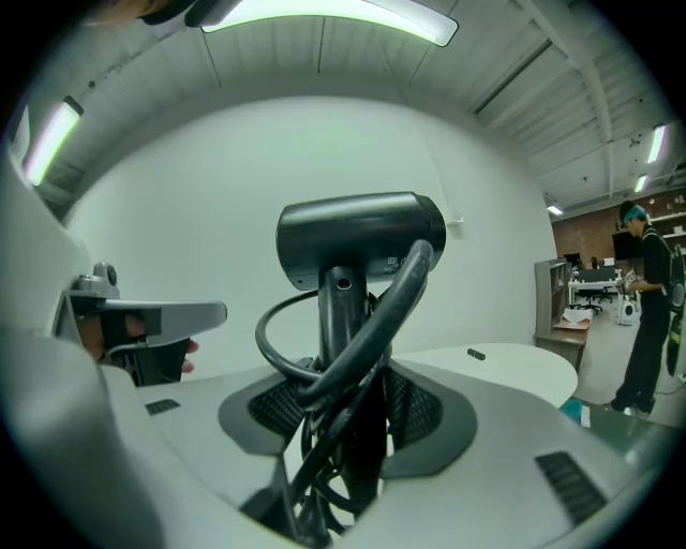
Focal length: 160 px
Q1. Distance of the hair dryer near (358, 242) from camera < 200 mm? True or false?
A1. true

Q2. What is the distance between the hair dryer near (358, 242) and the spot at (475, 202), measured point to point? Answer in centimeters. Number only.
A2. 109.3

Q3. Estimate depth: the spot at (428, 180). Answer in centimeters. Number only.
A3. 71.2

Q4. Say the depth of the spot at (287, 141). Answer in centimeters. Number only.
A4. 60.6

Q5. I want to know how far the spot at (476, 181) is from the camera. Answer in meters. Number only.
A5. 0.789

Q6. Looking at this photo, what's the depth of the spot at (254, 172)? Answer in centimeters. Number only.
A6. 57.3

